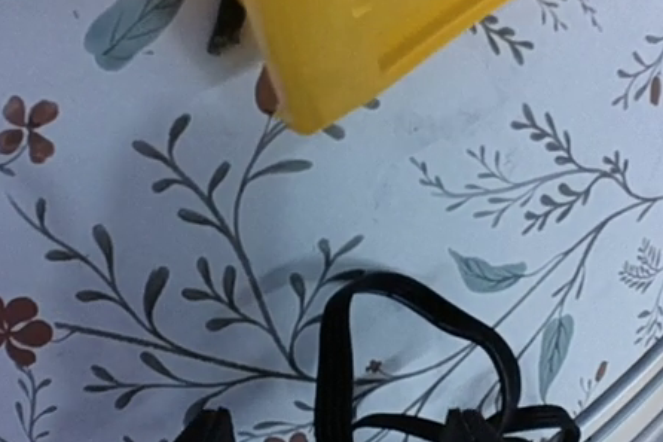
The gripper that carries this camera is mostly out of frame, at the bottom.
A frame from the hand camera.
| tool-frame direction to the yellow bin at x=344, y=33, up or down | Up. |
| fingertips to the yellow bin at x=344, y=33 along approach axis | 0.5 centimeters. |
